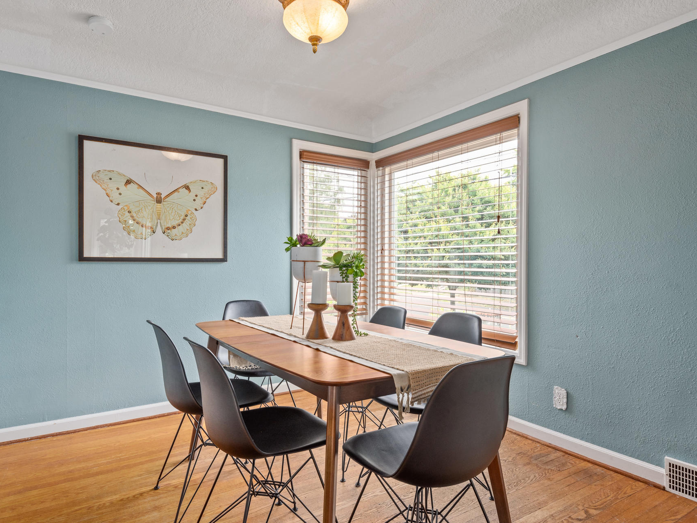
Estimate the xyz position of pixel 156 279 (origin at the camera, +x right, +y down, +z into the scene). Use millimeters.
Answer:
(-1423, 134, 3219)

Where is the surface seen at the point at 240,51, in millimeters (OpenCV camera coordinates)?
(-712, -1386, 2882)

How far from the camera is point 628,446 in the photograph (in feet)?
7.80

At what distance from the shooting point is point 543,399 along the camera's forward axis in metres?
2.80

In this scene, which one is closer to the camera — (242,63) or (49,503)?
(49,503)

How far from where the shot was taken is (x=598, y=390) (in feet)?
8.25

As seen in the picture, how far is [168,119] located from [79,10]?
935 mm

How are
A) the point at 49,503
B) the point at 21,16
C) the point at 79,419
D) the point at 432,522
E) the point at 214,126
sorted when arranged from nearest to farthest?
the point at 432,522, the point at 49,503, the point at 21,16, the point at 79,419, the point at 214,126

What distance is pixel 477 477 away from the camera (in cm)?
243

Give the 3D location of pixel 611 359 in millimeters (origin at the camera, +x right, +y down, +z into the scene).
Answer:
(1458, 542, 2458)

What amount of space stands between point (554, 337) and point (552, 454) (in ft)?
2.23

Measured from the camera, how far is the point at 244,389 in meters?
2.26

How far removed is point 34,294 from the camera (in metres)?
2.81

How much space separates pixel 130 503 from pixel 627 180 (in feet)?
9.83

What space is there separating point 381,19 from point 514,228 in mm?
1570

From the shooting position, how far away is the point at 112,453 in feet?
8.47

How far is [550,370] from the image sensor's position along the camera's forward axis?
276 cm

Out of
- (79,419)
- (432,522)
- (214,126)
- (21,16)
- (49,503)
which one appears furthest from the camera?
(214,126)

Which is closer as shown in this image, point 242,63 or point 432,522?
point 432,522

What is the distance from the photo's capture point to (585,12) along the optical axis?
2392 millimetres

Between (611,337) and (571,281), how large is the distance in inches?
15.1

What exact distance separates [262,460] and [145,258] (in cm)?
167

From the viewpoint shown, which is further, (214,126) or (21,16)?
(214,126)
